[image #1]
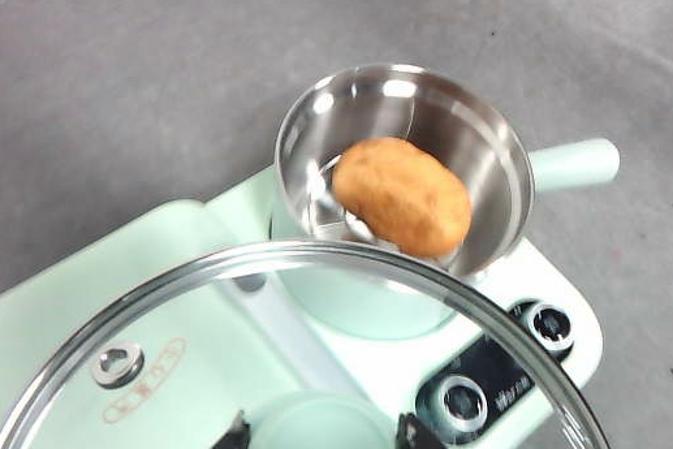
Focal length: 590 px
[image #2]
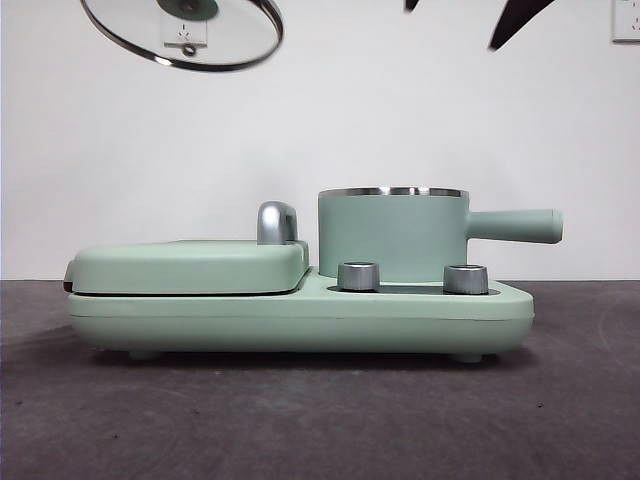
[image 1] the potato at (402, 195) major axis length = 93 mm
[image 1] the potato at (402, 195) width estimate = 59 mm
